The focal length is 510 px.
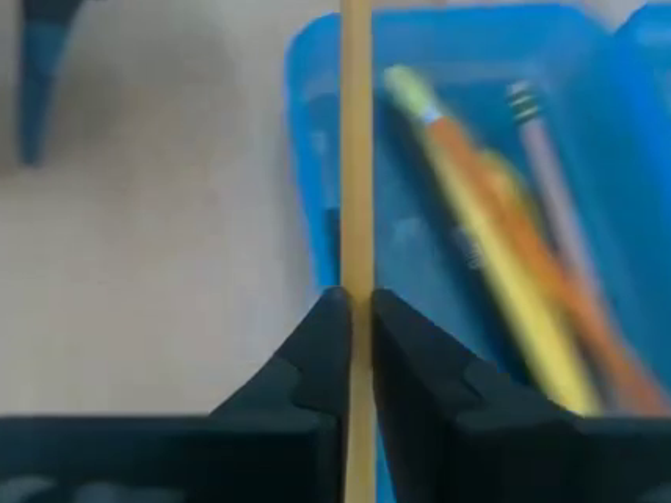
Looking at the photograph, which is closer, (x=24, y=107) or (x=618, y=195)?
(x=24, y=107)

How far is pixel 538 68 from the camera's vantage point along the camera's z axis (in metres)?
0.23

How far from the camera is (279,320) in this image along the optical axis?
19.3 cm

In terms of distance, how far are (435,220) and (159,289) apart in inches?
4.46

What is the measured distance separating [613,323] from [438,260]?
0.253ft

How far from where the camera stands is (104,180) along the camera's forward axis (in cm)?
19.6

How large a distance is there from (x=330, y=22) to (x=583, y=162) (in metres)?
0.13

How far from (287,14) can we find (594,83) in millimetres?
141

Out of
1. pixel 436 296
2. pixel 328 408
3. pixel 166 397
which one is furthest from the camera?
pixel 436 296

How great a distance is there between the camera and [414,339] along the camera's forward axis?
83 mm

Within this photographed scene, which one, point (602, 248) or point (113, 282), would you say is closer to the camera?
point (113, 282)

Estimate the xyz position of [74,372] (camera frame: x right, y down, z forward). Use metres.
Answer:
(-0.092, 0.043, 0.175)

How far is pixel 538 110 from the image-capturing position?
236 millimetres

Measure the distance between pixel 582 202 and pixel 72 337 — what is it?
216 mm

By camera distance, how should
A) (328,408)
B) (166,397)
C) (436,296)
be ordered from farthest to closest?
1. (436,296)
2. (166,397)
3. (328,408)

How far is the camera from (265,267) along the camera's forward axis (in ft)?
0.65

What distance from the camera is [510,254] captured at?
0.674ft

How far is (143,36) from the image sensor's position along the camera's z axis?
0.22 m

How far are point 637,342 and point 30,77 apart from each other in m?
0.26

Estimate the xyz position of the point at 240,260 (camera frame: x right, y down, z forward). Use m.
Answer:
(-0.037, 0.004, 0.197)

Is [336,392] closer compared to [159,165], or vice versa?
[336,392]

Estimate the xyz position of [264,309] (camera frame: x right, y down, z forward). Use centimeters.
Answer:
(-2.7, 2.2, 19.3)

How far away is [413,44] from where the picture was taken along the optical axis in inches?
8.36
